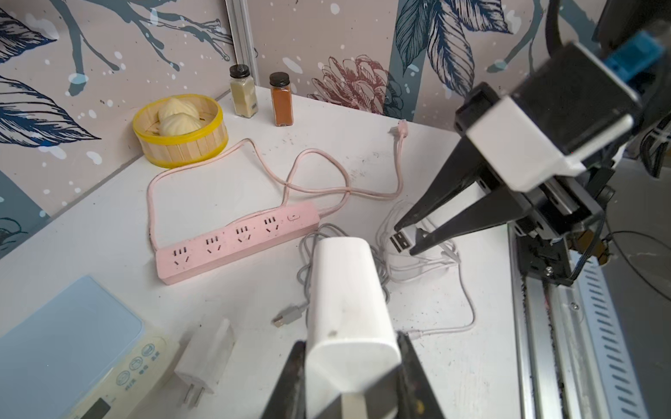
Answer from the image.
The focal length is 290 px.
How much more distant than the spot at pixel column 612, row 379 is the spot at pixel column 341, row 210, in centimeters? about 16.5cm
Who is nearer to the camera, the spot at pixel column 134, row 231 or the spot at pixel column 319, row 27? the spot at pixel column 134, row 231
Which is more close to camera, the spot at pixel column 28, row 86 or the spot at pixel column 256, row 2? the spot at pixel column 28, row 86
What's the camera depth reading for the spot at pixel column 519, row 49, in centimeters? about 59.8cm
